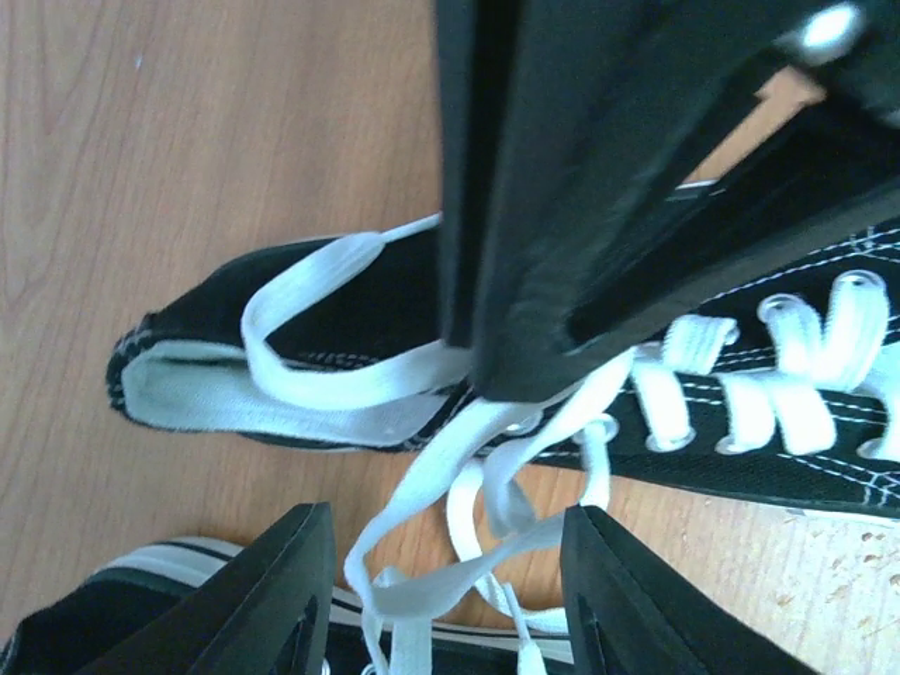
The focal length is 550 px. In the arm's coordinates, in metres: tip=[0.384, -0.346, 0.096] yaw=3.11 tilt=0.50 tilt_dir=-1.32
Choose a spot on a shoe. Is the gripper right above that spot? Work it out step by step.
Shoe: at (145, 582)
Spot straight below the gripper: (484, 464)
Gap right in the picture ≈ -0.099 m
Gap up in the picture ≈ -0.034 m
Picture right, in the arm's axes = (cos(yaw), sin(yaw)) = (cos(3.11), sin(3.11)) = (-1.000, 0.032)
Picture up, in the arm's axes = (-sin(yaw), cos(yaw)) = (-0.032, -1.000)
Move = gap right · picture right + gap up · picture up = -0.099 · (-1.000, 0.032) + (-0.034) · (-0.032, -1.000) = (0.100, 0.031) m
New position = tip + move = (0.384, -0.346) + (0.100, 0.031) = (0.484, -0.315) m
Length of the move = √(0.100² + 0.031²) = 0.105 m
Lined up (within 0.02 m)? 0.105 ≥ 0.02, so no
